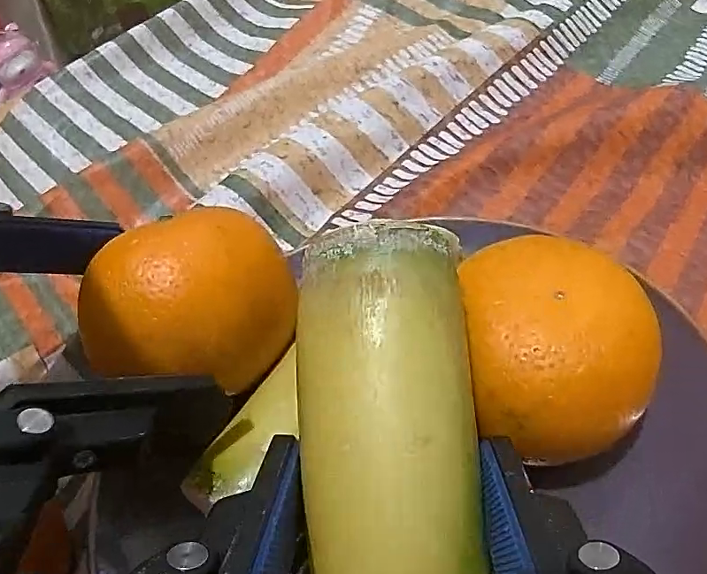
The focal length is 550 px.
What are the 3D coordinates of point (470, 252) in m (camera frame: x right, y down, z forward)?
(0.040, -0.012, 0.185)

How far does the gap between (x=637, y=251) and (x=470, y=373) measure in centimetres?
11.1

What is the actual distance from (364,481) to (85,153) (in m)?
0.299

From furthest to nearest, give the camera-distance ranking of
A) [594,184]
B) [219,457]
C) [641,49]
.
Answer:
[641,49], [594,184], [219,457]

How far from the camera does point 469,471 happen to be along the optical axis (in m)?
0.099

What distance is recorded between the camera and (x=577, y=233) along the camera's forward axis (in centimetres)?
19.8

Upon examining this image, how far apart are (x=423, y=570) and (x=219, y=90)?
0.323 metres

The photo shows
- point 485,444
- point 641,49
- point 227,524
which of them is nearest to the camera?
point 227,524

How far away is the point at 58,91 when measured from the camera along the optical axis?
32.2 cm

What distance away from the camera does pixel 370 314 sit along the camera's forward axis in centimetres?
10.7

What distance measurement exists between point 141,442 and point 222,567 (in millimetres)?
37

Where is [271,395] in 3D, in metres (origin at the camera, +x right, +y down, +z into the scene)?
(-0.022, 0.029, 0.142)

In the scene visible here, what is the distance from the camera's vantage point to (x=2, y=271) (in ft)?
0.490

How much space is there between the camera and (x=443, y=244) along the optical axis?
0.117m

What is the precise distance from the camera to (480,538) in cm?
9.4

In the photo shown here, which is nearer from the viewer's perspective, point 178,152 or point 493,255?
point 493,255

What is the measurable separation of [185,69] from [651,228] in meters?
0.308

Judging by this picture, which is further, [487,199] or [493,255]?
[487,199]

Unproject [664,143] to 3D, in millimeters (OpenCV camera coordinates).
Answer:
(141, -68, 216)

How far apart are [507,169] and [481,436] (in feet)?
0.435

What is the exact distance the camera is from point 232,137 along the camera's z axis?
283mm

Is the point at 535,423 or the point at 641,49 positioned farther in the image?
the point at 641,49

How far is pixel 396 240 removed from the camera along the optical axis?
0.113m
